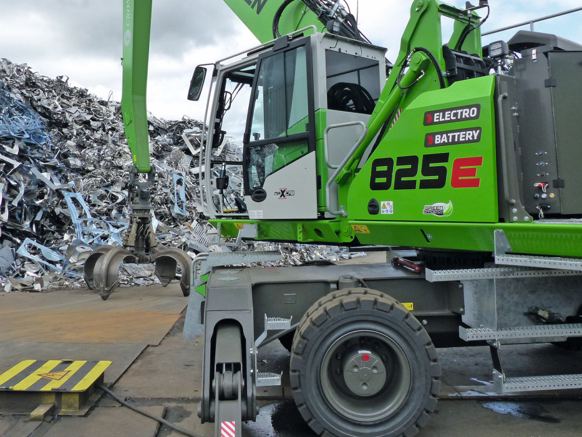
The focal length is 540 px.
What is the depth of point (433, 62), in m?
4.650
